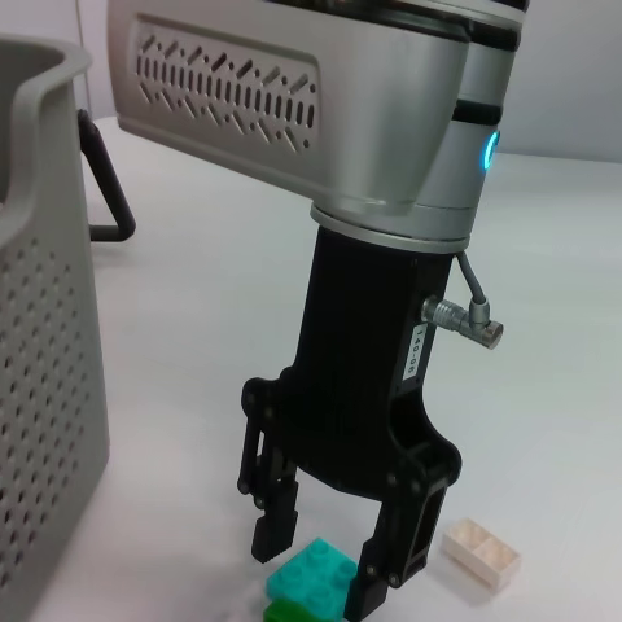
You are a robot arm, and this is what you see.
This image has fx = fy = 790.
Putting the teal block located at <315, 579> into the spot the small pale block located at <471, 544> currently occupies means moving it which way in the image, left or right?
right
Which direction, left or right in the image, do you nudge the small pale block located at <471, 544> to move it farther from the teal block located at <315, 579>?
right
